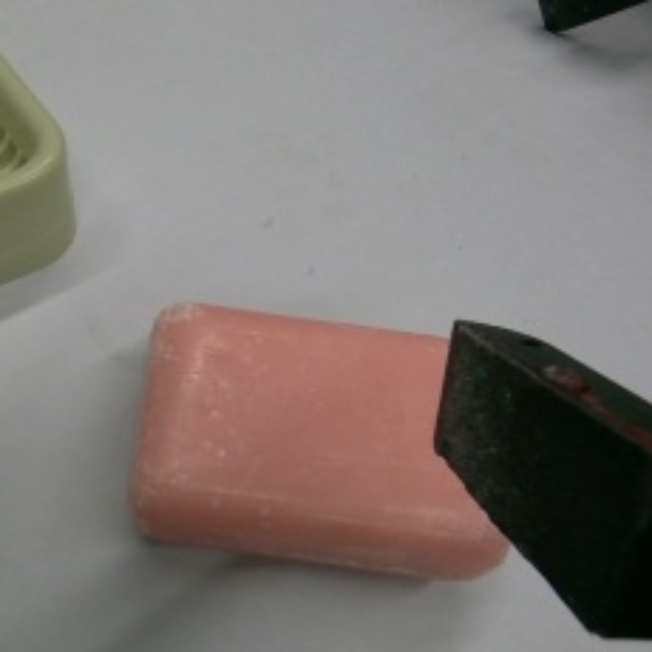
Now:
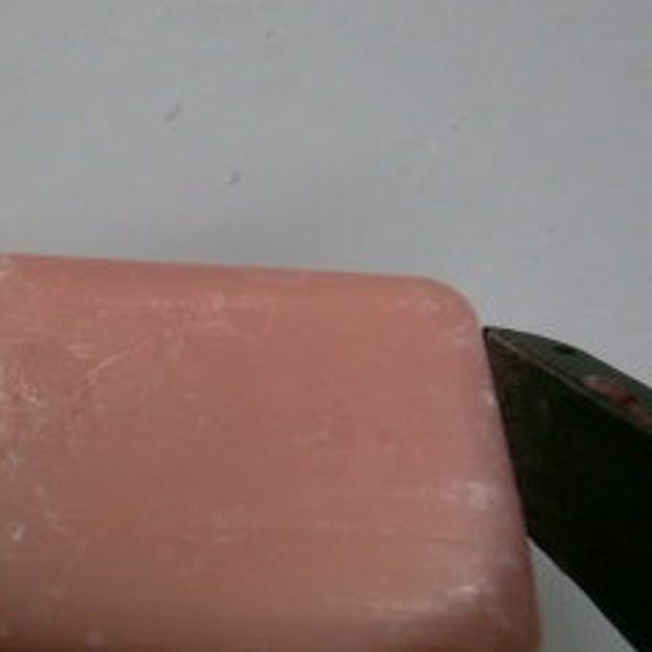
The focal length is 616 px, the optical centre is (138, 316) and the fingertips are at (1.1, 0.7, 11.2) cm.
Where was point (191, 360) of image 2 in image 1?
[312, 370]
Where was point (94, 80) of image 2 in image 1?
[213, 196]
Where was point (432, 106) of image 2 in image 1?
[445, 232]
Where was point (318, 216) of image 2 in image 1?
[368, 299]
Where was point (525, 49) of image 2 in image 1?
[509, 197]
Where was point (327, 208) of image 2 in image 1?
[373, 294]
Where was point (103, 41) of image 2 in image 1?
[218, 170]
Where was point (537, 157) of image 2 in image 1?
[516, 271]
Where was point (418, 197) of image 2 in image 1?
[435, 292]
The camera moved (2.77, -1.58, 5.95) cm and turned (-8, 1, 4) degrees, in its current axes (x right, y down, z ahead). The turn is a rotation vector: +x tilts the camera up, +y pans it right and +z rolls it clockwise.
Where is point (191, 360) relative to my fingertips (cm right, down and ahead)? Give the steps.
Same point in image 1: (312, 370)
Lens distortion: small
With the camera's turn undone = (312, 370) rotated by (8, -1, -4) degrees = (301, 272)
Disparity in x = 301 - 191 = 110 px
Pixels from centre = 301 - 138 = 163 px
Depth = (focal length * move right - pixels from centre * move ahead) / disparity = (616 * 2.77 - 163 * 5.95) / 110 = (1706.32 - 969.85) / 110 = 736.47 / 110 = 6.7 cm
Right of the camera = (x - centre x) * depth / focal length = (191 - 138) * 6.7 / 616 = 0.6 cm
Down from the camera = (y - centre y) * depth / focal length = (360 - 316) * 6.7 / 616 = 0.5 cm
Offset = (right, down, depth) - fingertips = (0.6, 0.5, 6.7) - (1.1, 0.7, 11.2) = (-0.5, -0.2, -4.5) cm
Between the fingers? maybe
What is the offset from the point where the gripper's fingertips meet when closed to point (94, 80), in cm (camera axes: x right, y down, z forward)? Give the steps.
Same point in image 1: (213, 196)
Lens distortion: small
With the camera's turn undone = (213, 196) rotated by (8, -1, -4) degrees = (193, 99)
Disparity in x = 193 - 94 = 99 px
Pixels from centre = 193 - 138 = 55 px
Depth = (focal length * move right - pixels from centre * move ahead) / disparity = (616 * 2.77 - 55 * 5.95) / 99 = (1706.32 - 327.25) / 99 = 1379.07 / 99 = 13.9 cm
Right of the camera = (x - centre x) * depth / focal length = (94 - 138) * 13.9 / 616 = -1.0 cm
Down from the camera = (y - centre y) * depth / focal length = (80 - 316) * 13.9 / 616 = -5.3 cm
Offset = (right, down, depth) - fingertips = (-1.0, -5.3, 13.9) - (1.1, 0.7, 11.2) = (-2.1, -6.0, 2.7) cm
Between the fingers? no
